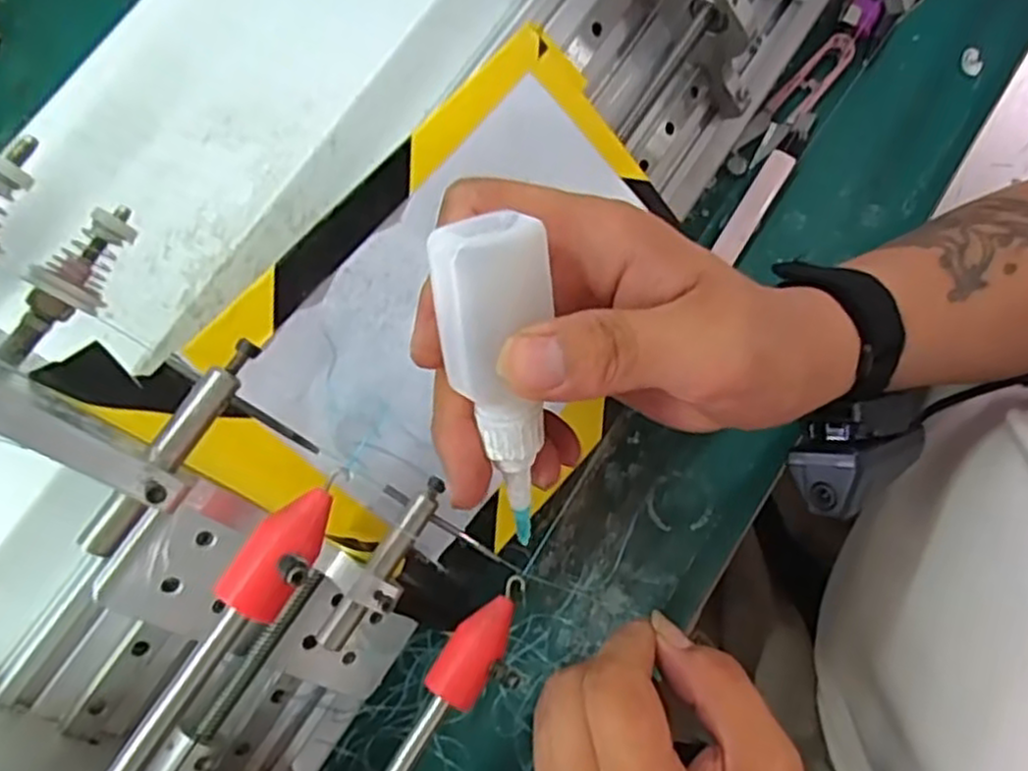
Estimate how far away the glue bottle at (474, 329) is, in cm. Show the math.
Endpoints: (482, 215), (524, 545)
True size ≈ 10.3 cm
Size in pixels = √((524 − 482)² + (545 − 215)²) = 333 px
Focal length ≈ 740 px
Depth = focal length × true size / size in pixels = 740 × 10.3 / 333 = 22.9 cm
